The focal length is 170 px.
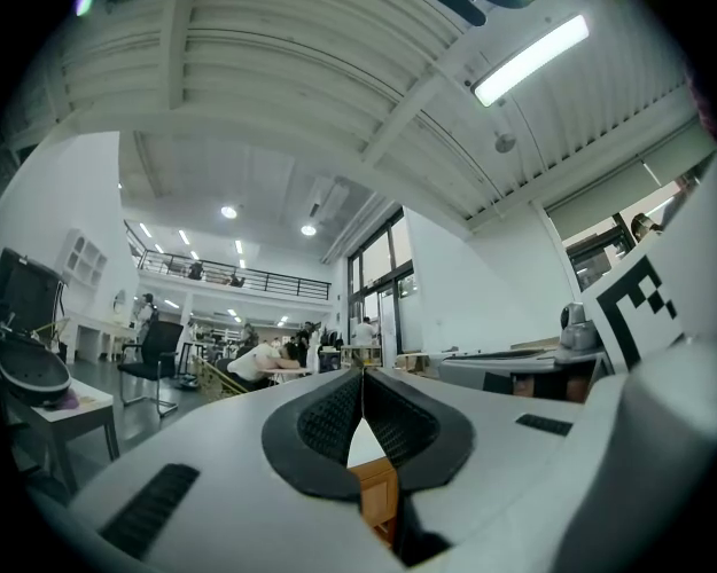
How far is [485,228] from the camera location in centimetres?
211.9

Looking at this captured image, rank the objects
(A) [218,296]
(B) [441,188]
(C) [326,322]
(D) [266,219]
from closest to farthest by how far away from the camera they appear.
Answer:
(B) [441,188], (A) [218,296], (D) [266,219], (C) [326,322]

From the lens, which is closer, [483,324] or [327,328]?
[483,324]

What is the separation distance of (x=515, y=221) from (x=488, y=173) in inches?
30.53

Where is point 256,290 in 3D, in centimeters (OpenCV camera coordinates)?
(-346.4, 14.6, 540.2)

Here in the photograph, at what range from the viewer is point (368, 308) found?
514.5 centimetres

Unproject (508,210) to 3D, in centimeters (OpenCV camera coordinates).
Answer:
(206.0, -104.4, 179.9)

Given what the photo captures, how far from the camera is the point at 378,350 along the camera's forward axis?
2854 millimetres

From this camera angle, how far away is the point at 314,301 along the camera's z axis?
6344 mm

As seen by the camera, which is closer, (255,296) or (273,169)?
(273,169)

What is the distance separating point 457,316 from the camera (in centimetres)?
238.8

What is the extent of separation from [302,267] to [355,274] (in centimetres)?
221.5

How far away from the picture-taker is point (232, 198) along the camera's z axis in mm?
4574

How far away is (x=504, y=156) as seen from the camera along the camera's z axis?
126.2 cm

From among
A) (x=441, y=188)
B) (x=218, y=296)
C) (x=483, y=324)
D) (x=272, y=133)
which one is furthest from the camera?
(x=218, y=296)

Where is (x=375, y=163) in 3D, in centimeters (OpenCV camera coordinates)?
(15.8, -115.9, 141.1)

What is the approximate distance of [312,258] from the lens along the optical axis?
23.344ft

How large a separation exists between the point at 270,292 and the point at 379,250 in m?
3.937

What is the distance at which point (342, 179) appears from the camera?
431.8 centimetres

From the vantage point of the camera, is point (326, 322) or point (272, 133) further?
point (326, 322)

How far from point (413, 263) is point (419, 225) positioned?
80.7 cm

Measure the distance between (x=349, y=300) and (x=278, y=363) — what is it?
190.99 inches

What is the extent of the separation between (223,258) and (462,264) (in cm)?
728.4
